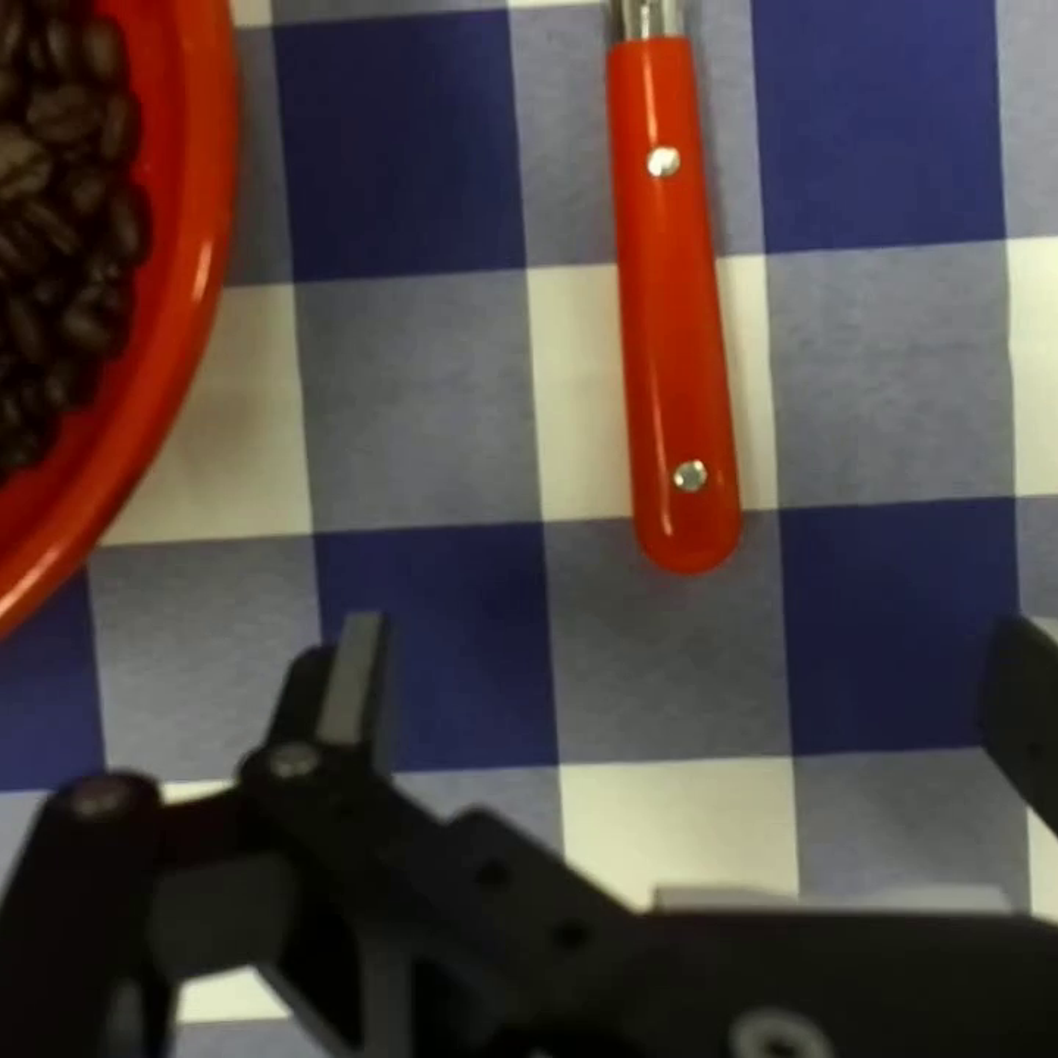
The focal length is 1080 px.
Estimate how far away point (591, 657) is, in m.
0.189
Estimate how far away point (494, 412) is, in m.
0.186
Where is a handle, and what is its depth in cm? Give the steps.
Pixel: (688, 509)
Opposite edges: (622, 309), (718, 301)
Apparent size = √((718 − 622)² + (309 − 301)²) = 96 px
True size ≈ 1.6 cm
Distance from the camera = focal length × true size ÷ apparent size = 1080 × 1.6 ÷ 96 = 18.0 cm
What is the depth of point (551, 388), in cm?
18.5
